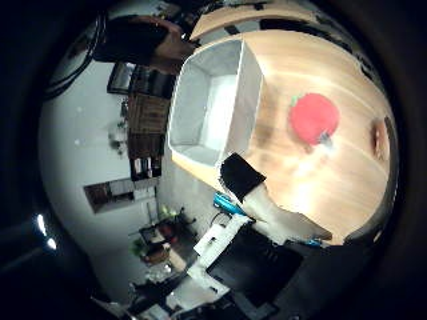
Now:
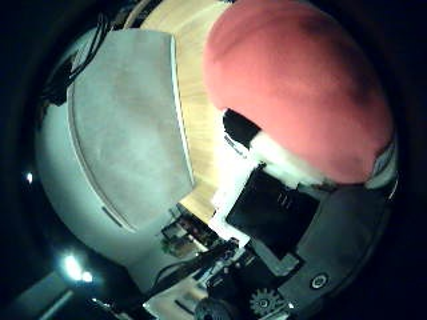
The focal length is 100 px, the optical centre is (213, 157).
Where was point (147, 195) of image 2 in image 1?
[238, 142]
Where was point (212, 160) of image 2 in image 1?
[270, 137]
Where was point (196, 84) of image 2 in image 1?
[272, 103]
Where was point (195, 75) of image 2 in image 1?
[272, 99]
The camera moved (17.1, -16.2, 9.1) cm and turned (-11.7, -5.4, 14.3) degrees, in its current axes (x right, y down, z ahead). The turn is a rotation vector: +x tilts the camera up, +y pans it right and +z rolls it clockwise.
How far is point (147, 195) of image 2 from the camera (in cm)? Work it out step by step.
Match in image 1: (238, 142)
Lens distortion: too large to triangulate
Depth ≈ 13.5 cm
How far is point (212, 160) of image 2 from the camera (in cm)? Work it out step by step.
Match in image 1: (270, 137)
Lens distortion: too large to triangulate
Depth ≈ 14.7 cm
